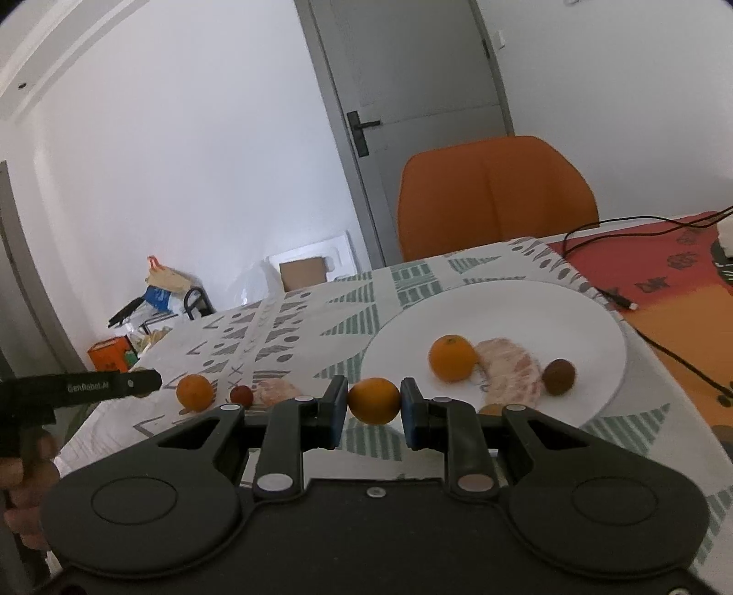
What is the Euclidean distance between the small red fruit @ (240, 395) and the brown kiwi @ (560, 375)? Give it in inches. Just the number.
11
What's the z-distance of the orange fruit @ (373, 400) from the camera? Give it in inches. Just the number.
5
Is the red mat @ (664, 274) nearer than 19in to the camera or not?
yes
I need to know if the surface at (333, 173) is closer than 110in to the camera.
yes
Checking: how far is the white plate @ (526, 303) from my camera right now? Give it in inches. Just the number.
12
distance from camera to the peeled segment @ (511, 368)? Give it in inches. Just the number.
9
Please determine how far apart the white plate @ (526, 303) and the red mat @ (664, 274) are. Give it in inches. Just the number.
9
In three-dimensional space, how far apart are the orange fruit @ (373, 400) and the peeled segment @ (511, 368)? Give it in inches. Just the number.
6
